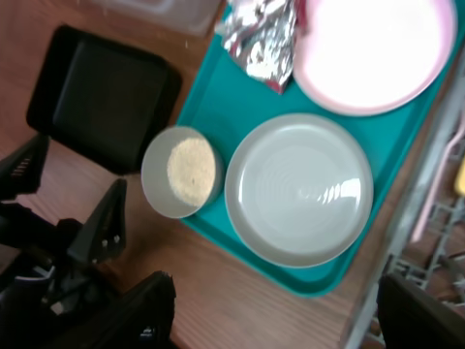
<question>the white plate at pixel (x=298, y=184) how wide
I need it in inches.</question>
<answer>Around 7.5 in.</answer>
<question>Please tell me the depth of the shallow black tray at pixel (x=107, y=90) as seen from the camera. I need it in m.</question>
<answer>Around 0.533 m.</answer>
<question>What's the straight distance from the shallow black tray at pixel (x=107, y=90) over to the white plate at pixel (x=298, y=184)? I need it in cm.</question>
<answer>Around 37.7 cm.</answer>
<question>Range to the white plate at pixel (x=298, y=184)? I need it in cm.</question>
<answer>Around 40.2 cm.</answer>
